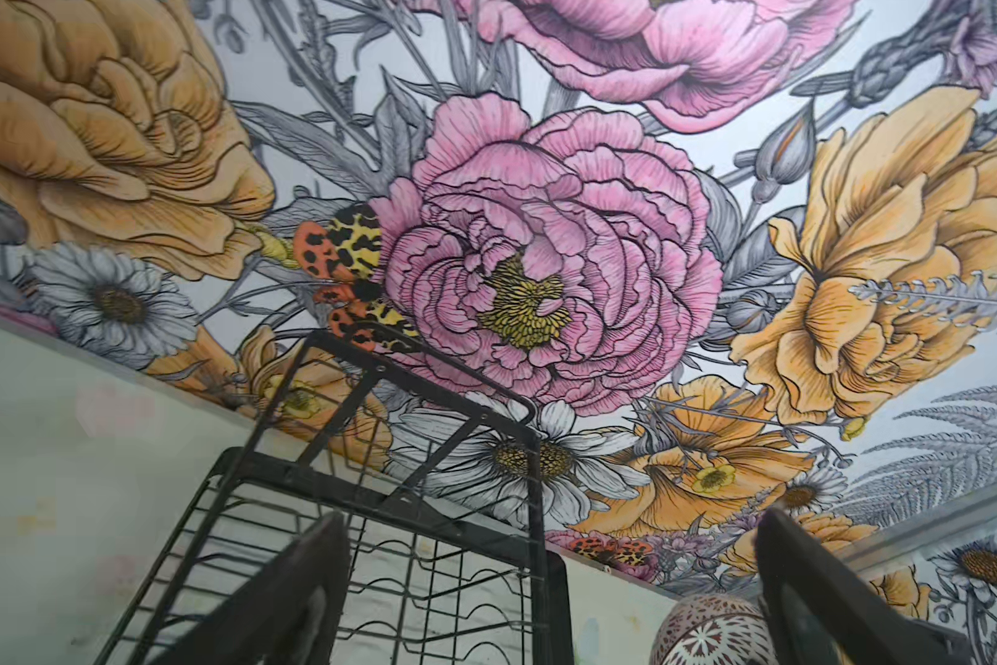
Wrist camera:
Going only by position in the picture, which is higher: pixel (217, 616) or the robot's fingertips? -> the robot's fingertips
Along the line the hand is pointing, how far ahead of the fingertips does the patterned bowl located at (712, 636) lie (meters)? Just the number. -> 0.120
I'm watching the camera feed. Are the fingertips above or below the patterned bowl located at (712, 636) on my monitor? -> above
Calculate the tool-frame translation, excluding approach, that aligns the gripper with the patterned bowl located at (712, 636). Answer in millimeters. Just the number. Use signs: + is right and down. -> [127, 282]
